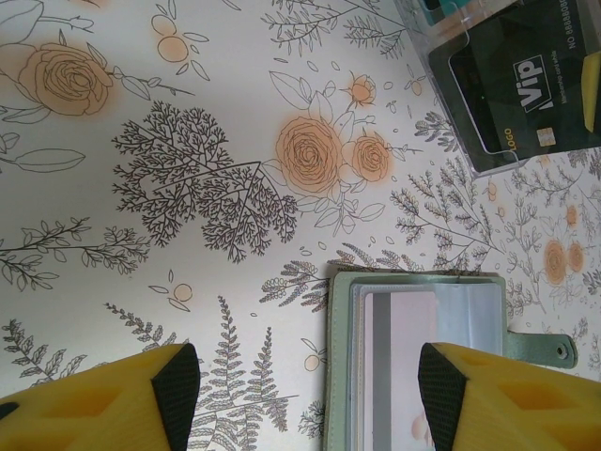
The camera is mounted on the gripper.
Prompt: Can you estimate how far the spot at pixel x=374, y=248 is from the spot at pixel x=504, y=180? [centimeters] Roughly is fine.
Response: 15

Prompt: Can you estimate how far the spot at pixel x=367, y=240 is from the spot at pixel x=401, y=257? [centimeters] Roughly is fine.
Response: 3

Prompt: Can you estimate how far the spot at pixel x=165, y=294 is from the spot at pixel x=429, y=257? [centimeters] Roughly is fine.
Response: 16

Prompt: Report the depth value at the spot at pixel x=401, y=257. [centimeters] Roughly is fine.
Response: 22

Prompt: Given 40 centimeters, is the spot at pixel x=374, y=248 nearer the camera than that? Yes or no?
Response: Yes

